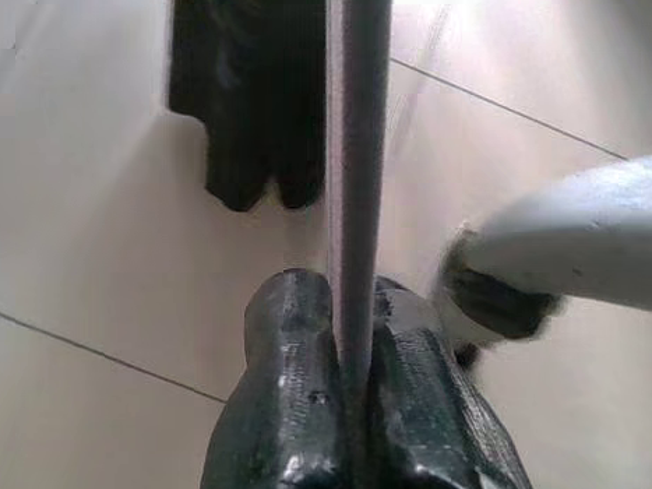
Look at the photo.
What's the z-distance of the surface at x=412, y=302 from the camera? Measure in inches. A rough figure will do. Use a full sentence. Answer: The z-distance from the camera to the surface at x=412, y=302 is 3 inches.
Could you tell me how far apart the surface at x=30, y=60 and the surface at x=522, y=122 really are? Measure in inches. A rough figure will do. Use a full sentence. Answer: A straight line from the surface at x=30, y=60 to the surface at x=522, y=122 would be 29 inches long.
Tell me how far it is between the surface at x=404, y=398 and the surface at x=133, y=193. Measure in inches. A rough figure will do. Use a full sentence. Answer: The direct distance between the surface at x=404, y=398 and the surface at x=133, y=193 works out to 31 inches.
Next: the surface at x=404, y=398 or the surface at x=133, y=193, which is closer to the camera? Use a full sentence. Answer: Of the surface at x=133, y=193 and the surface at x=404, y=398, the one nearer the lens is the surface at x=404, y=398.
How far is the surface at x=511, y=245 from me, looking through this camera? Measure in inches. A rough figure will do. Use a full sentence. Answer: The distance from the camera to the surface at x=511, y=245 comes out to 17 inches.
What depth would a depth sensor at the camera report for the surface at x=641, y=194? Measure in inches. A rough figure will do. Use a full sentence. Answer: The surface at x=641, y=194 is at a depth of 13 inches.
